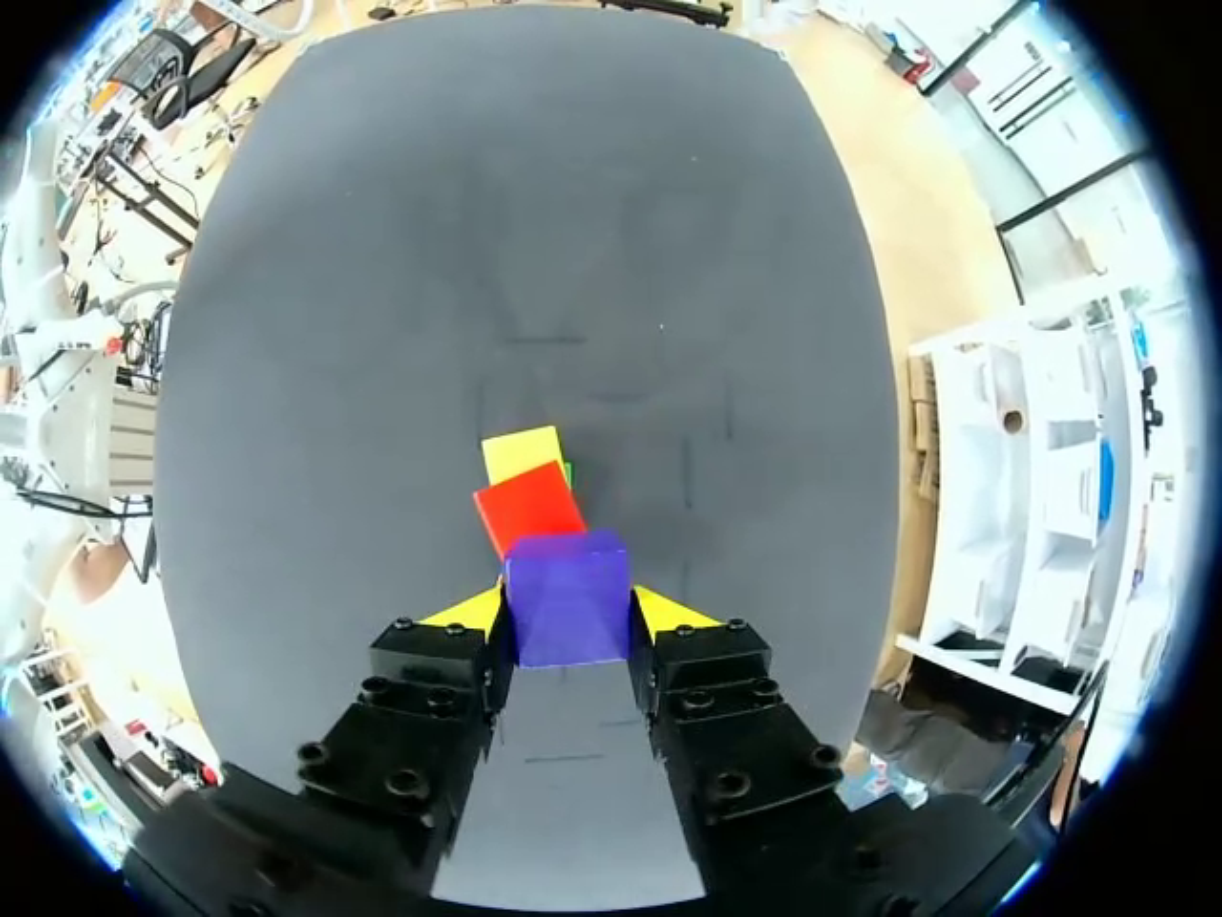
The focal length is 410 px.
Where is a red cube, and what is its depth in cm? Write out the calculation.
Pixel: (527, 509)
Endpoints: (486, 527), (572, 494)
Span in pixels = sqrt((572 - 486)**2 + (527 - 494)**2) = 92 px
Physical span ~ 3.0 cm
Depth = focal length * physical span / span in pixels = 410 * 3.0 / 92 = 13.4 cm
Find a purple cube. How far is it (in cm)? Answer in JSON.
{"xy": [568, 597], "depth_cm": 9.5}
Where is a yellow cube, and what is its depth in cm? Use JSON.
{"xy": [520, 453], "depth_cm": 15.9}
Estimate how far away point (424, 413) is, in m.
0.241
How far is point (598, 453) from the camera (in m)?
0.252
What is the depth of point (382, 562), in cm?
23.2
